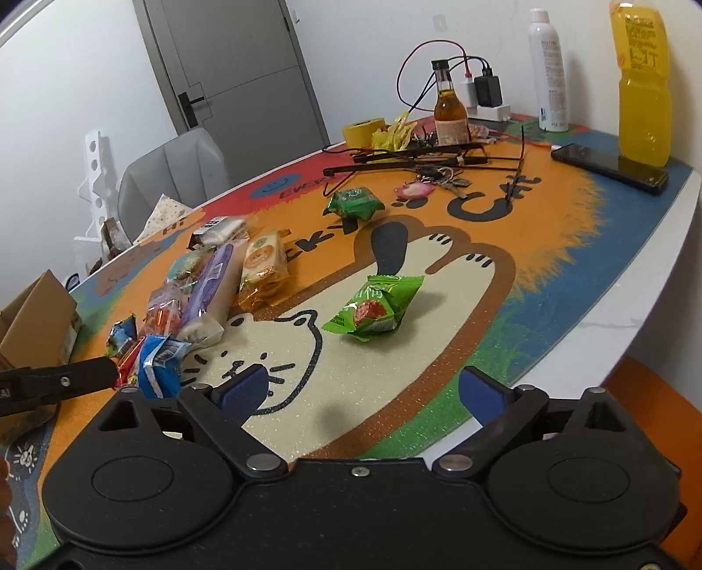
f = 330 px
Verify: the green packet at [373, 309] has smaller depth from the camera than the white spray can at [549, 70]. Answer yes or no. yes
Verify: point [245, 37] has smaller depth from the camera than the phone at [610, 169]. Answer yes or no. no
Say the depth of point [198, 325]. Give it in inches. Depth: 9.1 inches.
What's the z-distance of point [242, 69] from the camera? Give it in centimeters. Close to 155.8 centimeters.
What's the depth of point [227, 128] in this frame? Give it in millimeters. I'd estimate 1712 millimeters.
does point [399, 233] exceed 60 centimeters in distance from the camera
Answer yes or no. no
